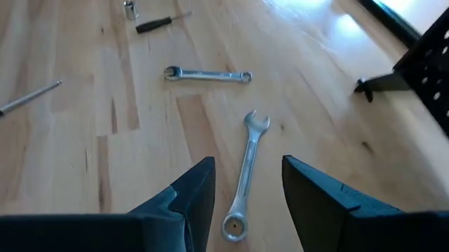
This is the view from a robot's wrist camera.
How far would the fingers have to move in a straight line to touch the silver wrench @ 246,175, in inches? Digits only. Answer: 4.7
